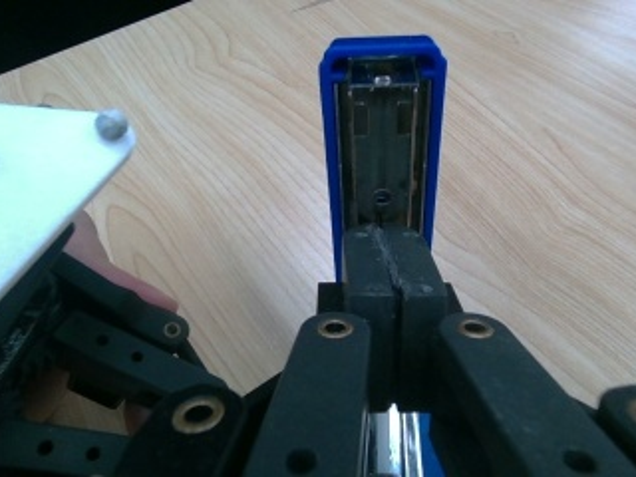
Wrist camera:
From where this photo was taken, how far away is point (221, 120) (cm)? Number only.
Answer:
27.4
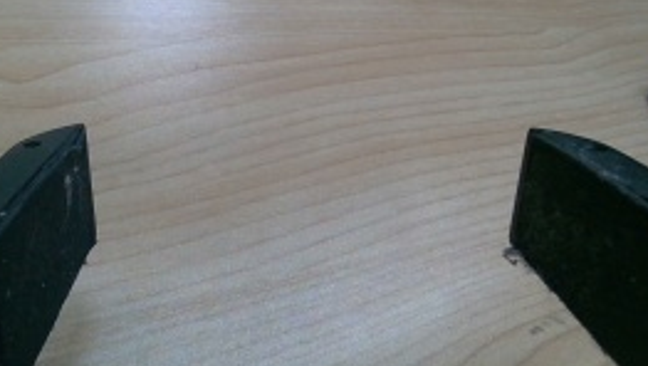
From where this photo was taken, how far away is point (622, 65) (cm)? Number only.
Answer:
25.4
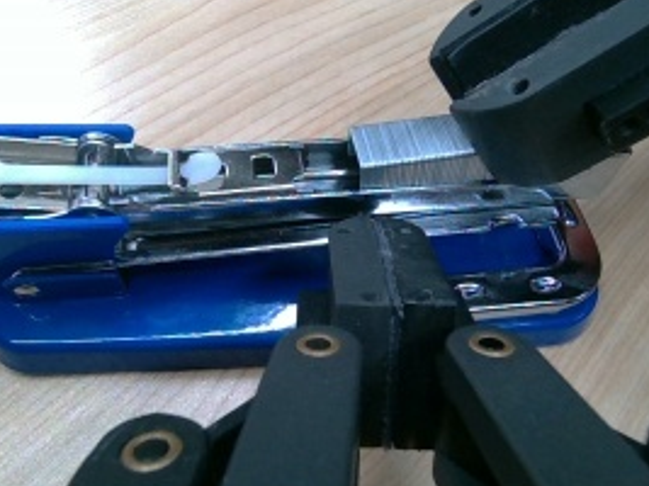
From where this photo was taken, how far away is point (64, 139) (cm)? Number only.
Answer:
10.0
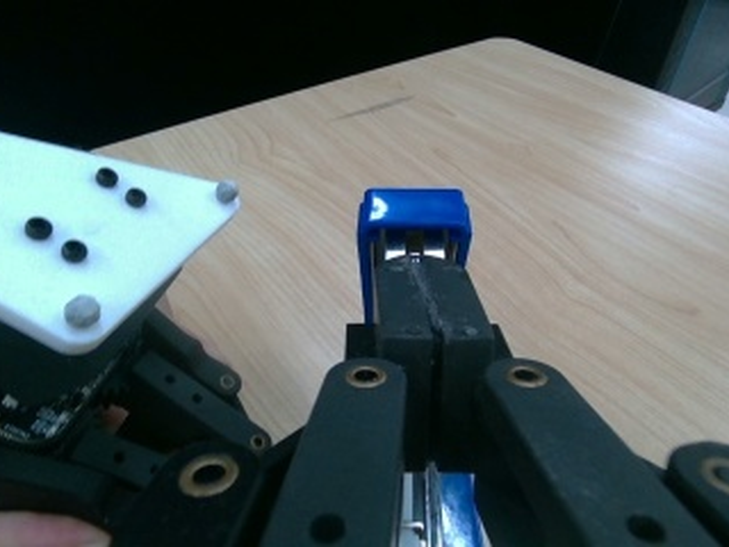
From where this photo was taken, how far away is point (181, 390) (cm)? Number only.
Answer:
15.1
